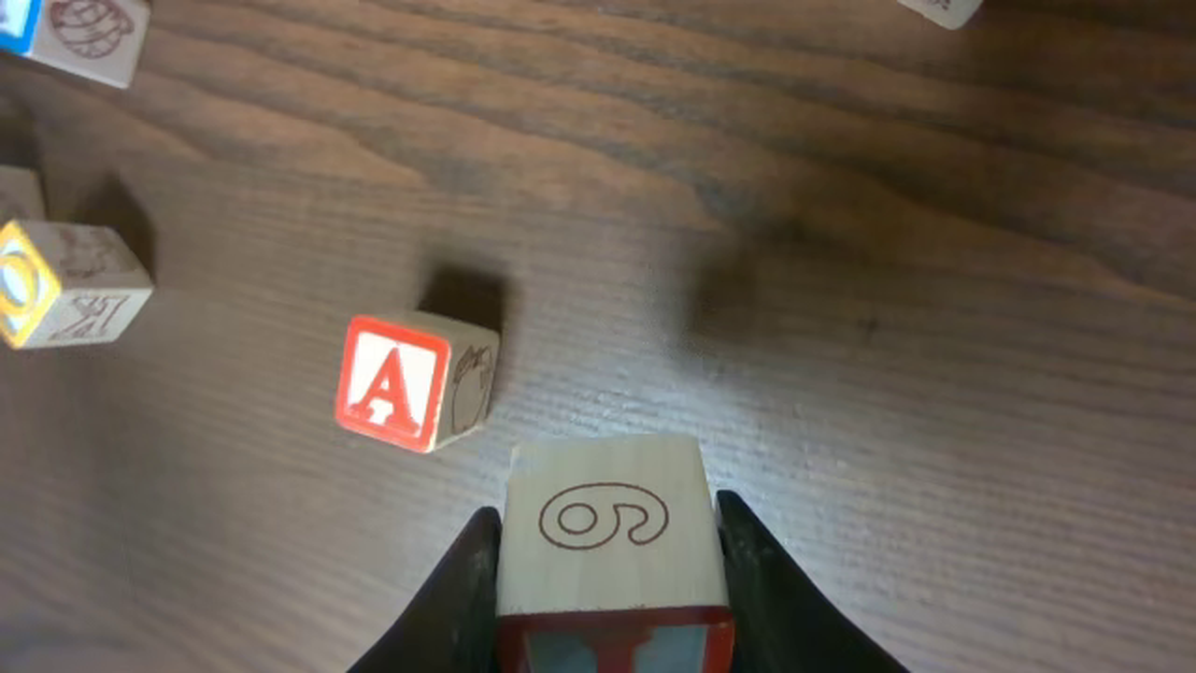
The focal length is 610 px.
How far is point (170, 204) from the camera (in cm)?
20.6
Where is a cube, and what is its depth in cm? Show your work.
Position in the image: (612, 582)
Edges: (499, 554), (720, 554)
Size in pixels = 720 − 499 = 221 px
True size ≈ 2.9 cm
Depth = focal length × true size ÷ size in pixels = 610 × 2.9 ÷ 221 = 8.0 cm
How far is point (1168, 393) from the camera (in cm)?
13.3
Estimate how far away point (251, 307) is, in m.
0.200
